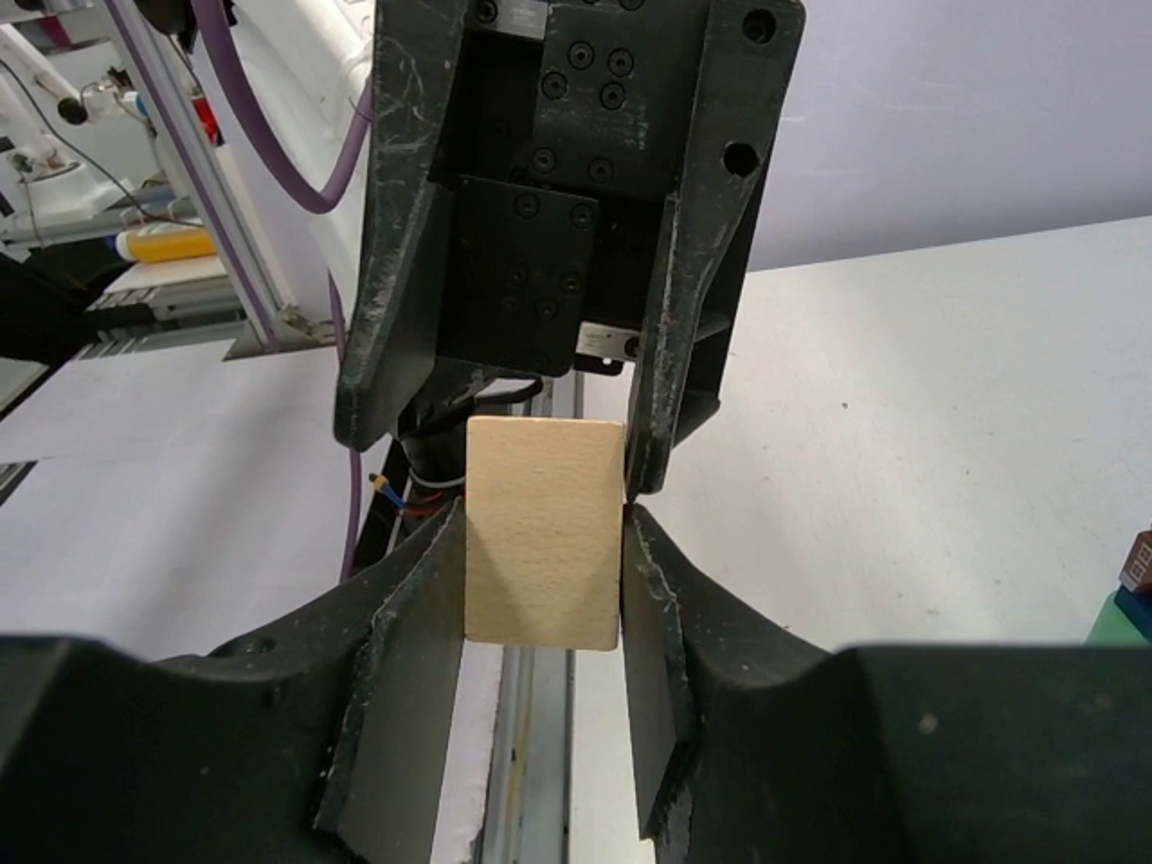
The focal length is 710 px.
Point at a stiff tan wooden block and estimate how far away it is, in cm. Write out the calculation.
Location: (546, 477)
Opposite edges: (541, 646), (546, 421)
Size in pixels = sqrt((546 - 541)^2 + (646 - 421)^2) = 225 px
Actual size: about 4.3 cm
Depth = focal length * actual size / size in pixels = 710 * 4.3 / 225 = 13.6 cm
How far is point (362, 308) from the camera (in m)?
0.129
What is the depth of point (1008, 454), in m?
0.479
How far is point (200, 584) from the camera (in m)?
0.516
